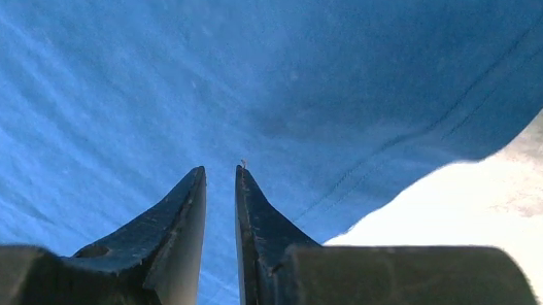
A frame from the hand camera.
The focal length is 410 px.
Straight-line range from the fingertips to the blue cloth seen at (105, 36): 7.1 cm.
